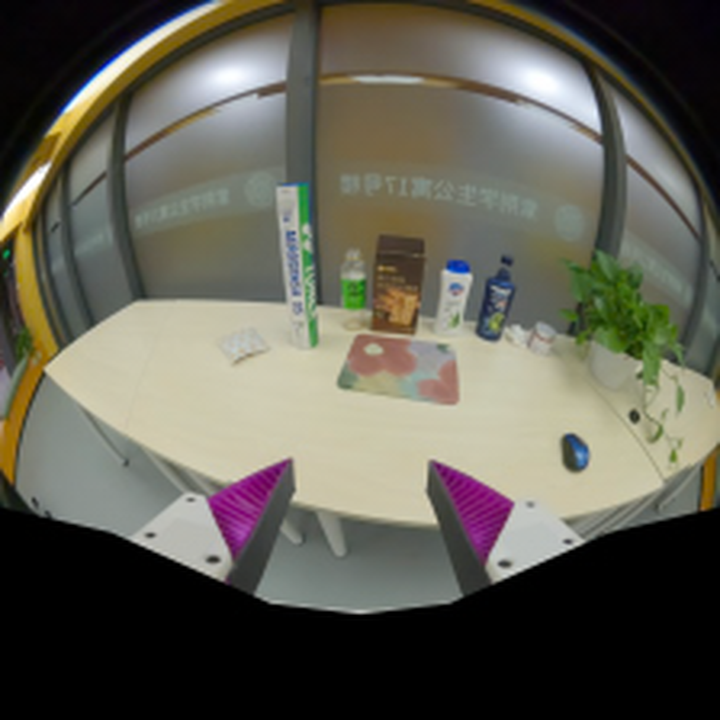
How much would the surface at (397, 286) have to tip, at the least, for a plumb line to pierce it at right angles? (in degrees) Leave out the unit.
89
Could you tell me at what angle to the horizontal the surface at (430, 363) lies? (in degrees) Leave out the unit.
1
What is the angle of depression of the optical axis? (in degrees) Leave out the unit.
39
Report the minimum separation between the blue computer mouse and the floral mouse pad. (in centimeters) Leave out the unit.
24.3
